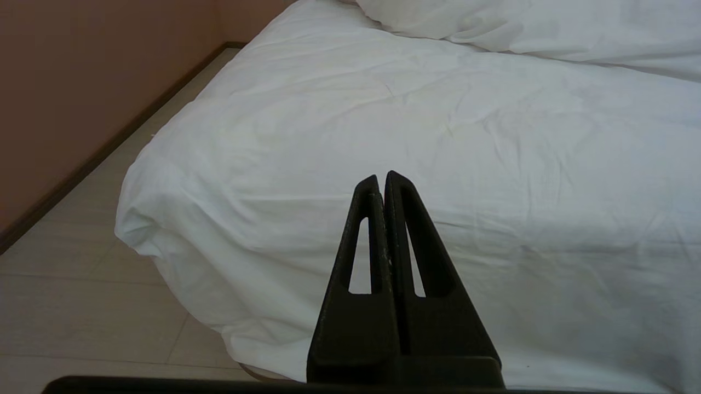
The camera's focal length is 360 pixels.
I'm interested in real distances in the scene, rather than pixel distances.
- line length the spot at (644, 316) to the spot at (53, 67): 150.3cm
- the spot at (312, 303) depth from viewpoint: 40.4cm
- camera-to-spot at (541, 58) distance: 61.2cm
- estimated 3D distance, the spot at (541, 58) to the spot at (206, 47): 202.0cm
